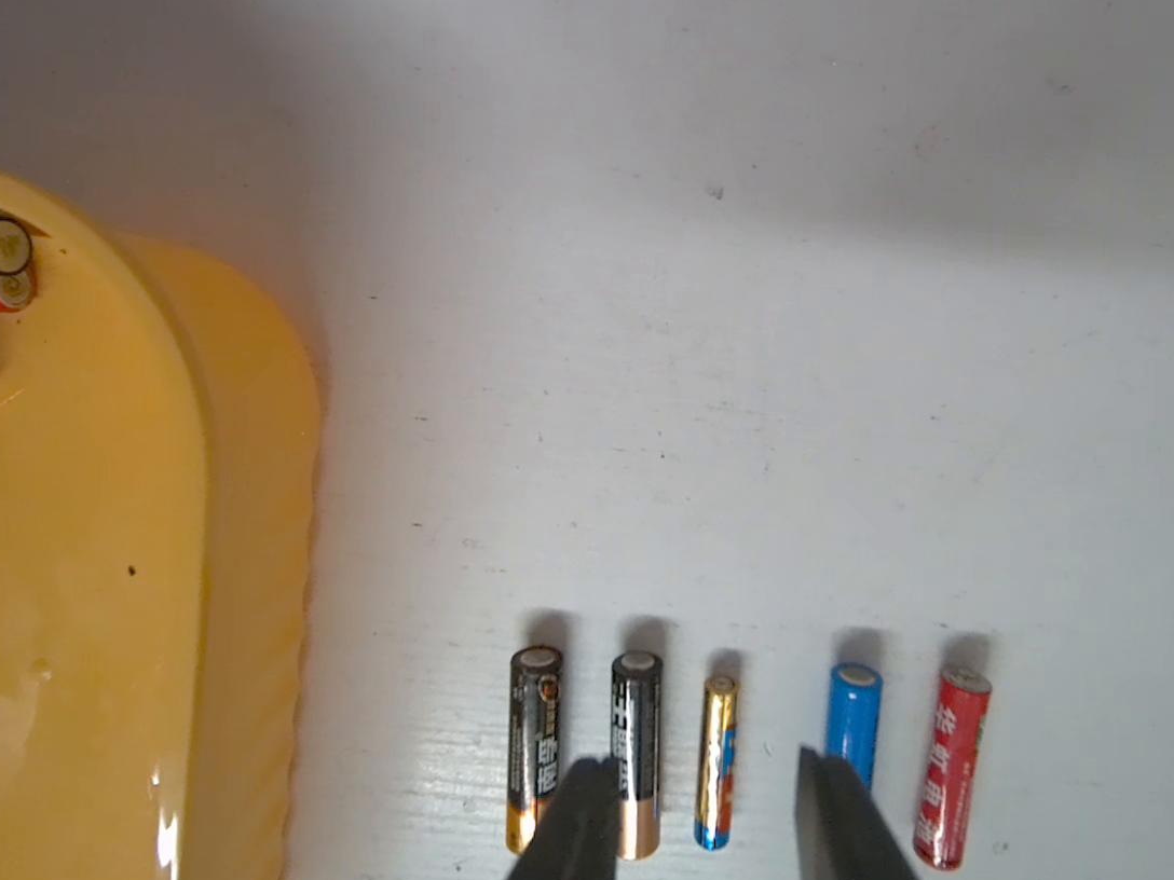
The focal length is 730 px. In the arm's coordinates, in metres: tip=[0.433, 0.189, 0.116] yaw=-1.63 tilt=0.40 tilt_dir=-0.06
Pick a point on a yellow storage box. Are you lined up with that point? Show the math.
Yellow storage box: at (33, 635)
Going straight down, the gripper lands at: (699, 559)
Error right in the picture ≈ -0.179 m
Error up in the picture ≈ -0.021 m
Picture right, in the arm's axes = (cos(yaw), sin(yaw)) = (cos(-1.63), sin(-1.63)) = (-0.059, -0.998)
Picture up, in the arm's axes = (-sin(yaw), cos(yaw)) = (0.998, -0.059)
Move = error right * picture right + error up * picture up = -0.179 * (-0.059, -0.998) + (-0.021) * (0.998, -0.059) = (-0.010, 0.180) m
Goal = tip + move = (0.433, 0.189) + (-0.010, 0.180) = (0.423, 0.369) m
Distance to move = sqrt((-0.010)^2 + 0.180^2) = 0.180 m
Lined up (within 0.02 m)? 0.180 >= 0.02, so no
